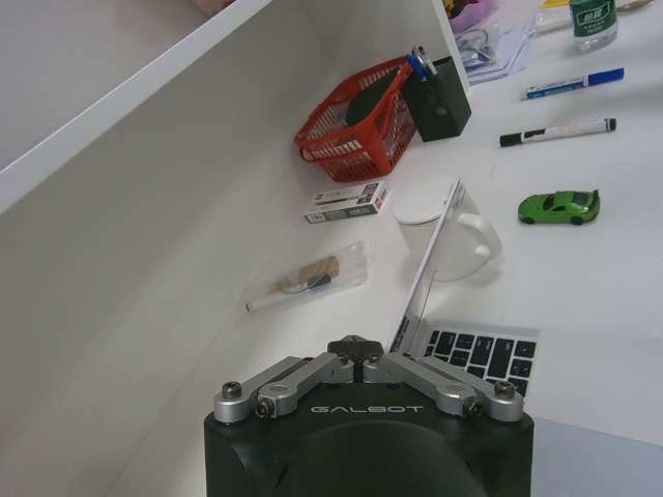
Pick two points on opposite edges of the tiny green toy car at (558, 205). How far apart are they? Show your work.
True size ≈ 3.6 cm
Edge pixels: (558, 192), (559, 223)
Size in pixels = √((559 - 558)² + (223 - 192)²) = 31 px
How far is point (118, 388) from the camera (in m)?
0.523
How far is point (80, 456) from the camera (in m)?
0.487
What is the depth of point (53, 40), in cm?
47.4
